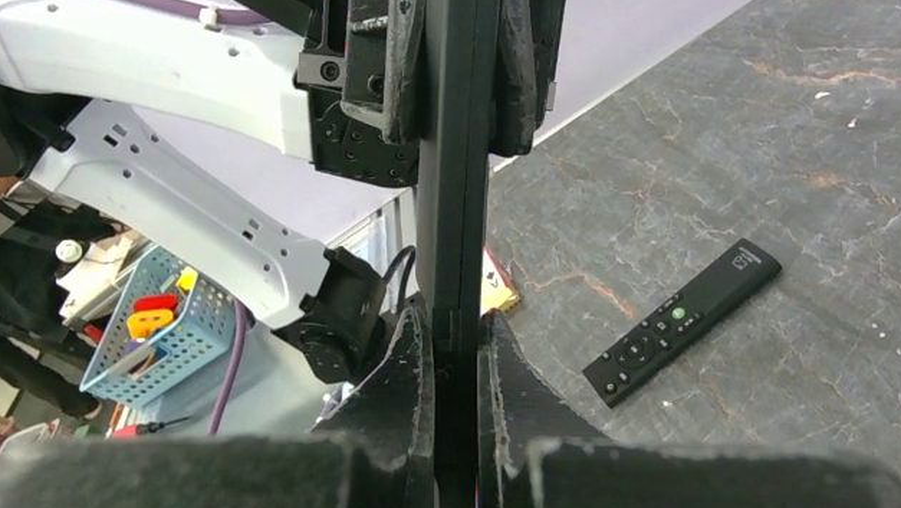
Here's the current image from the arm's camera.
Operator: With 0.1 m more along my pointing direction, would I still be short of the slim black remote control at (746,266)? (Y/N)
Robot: Y
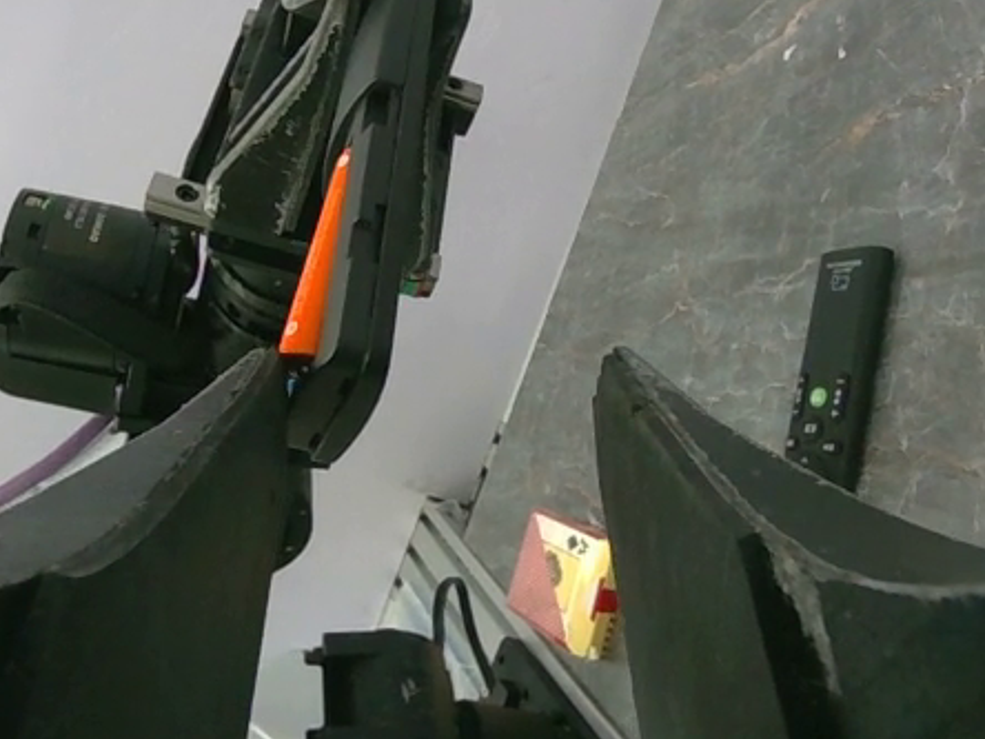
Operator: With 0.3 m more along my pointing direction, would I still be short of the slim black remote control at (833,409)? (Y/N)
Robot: N
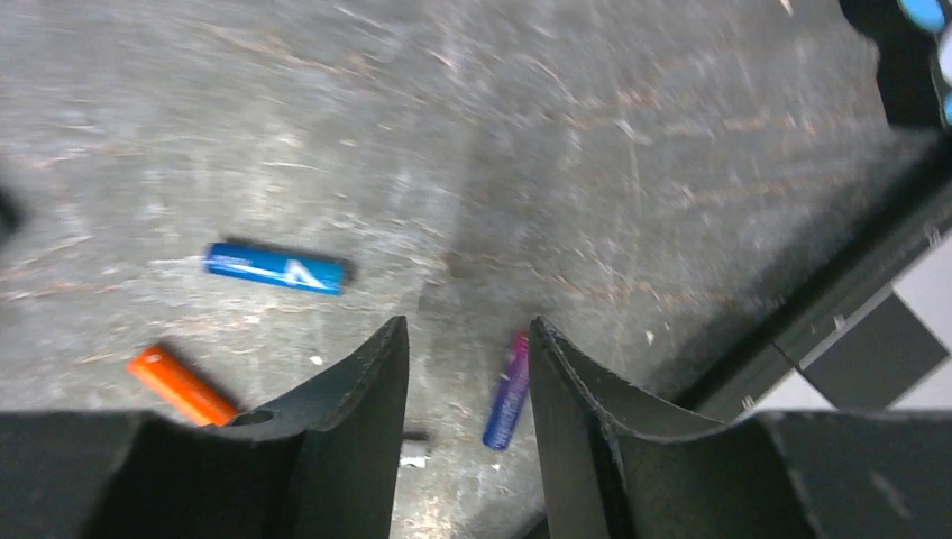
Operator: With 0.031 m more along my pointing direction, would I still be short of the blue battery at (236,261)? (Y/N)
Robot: N
